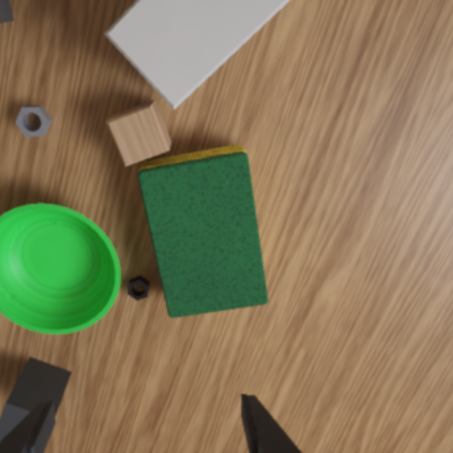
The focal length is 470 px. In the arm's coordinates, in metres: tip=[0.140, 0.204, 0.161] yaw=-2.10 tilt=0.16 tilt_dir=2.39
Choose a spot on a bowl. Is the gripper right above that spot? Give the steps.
Bowl: at (48, 269)
Going straight down, the gripper lands at: (166, 256)
Offset right in the image ≈ -0.076 m
Offset up in the image ≈ -0.017 m
Image right, in the arm's axes = (cos(yaw), sin(yaw)) = (cos(-2.10), sin(-2.10)) = (-0.505, -0.863)
Image up, in the arm's axes = (-sin(yaw), cos(yaw)) = (0.863, -0.505)
Move = offset right * image right + offset up * image up = -0.076 * (-0.505, -0.863) + (-0.017) * (0.863, -0.505) = (0.024, 0.074) m
New position = tip + move = (0.140, 0.204) + (0.024, 0.074) = (0.164, 0.278) m
Distance to move = sqrt(0.024^2 + 0.074^2) = 0.078 m
Lined up (within 0.02 m)? 0.078 >= 0.02, so no
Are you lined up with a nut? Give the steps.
Nut: at (136, 293)
Going straight down, the gripper lands at: (166, 256)
Offset right in the image ≈ -0.021 m
Offset up in the image ≈ -0.035 m
Image right, in the arm's axes = (cos(yaw), sin(yaw)) = (cos(-2.10), sin(-2.10)) = (-0.505, -0.863)
Image up, in the arm's axes = (-sin(yaw), cos(yaw)) = (0.863, -0.505)
Move = offset right * image right + offset up * image up = -0.021 * (-0.505, -0.863) + (-0.035) * (0.863, -0.505) = (-0.020, 0.036) m
New position = tip + move = (0.140, 0.204) + (-0.020, 0.036) = (0.120, 0.240) m
Distance to move = sqrt((-0.020)^2 + 0.036^2) = 0.041 m
Lined up (within 0.02 m)? 0.041 >= 0.02, so no
